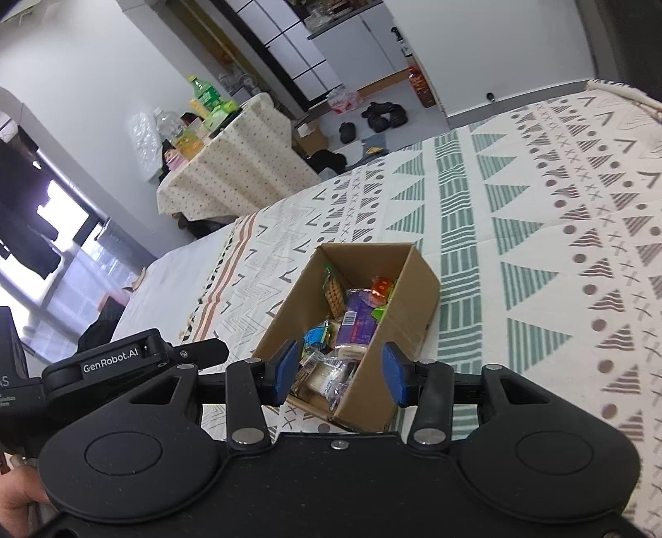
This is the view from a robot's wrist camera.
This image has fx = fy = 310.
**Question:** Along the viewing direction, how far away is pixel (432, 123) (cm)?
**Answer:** 157.0 centimeters.

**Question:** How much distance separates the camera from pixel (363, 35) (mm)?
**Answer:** 2019 millimeters.

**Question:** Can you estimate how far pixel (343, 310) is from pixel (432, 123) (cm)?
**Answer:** 156.8 centimeters.

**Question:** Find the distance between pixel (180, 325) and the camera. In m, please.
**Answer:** 0.759 meters.

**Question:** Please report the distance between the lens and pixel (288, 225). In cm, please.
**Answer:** 74.8 centimeters.

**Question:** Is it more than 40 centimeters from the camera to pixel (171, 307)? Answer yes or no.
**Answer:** Yes.

